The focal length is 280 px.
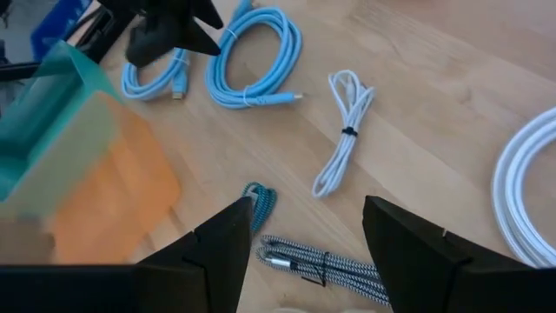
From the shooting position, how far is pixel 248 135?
1.064 feet

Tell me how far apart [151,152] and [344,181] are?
0.810 ft

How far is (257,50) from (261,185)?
6.97 inches

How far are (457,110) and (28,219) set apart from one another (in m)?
0.584

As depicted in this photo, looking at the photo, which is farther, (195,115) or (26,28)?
(26,28)

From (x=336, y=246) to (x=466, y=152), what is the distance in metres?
0.131

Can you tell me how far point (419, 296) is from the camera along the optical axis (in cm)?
7.1

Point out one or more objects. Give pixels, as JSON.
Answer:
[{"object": "braided cable", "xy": [321, 260]}, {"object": "bundled white cable", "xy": [348, 130]}]

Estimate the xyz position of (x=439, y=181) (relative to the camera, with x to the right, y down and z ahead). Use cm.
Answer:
(13.0, 1.8, 22.7)

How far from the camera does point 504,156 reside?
19.9cm

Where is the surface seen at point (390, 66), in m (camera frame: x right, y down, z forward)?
(0.108, -0.089, 0.271)

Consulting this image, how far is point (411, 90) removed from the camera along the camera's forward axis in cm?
25.6

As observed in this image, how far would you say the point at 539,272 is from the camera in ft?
0.135

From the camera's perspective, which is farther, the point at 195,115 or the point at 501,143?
the point at 195,115

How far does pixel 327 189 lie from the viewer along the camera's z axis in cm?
24.5

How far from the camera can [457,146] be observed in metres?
0.228

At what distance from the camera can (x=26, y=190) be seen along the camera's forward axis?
0.412 meters

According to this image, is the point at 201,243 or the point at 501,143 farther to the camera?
the point at 501,143
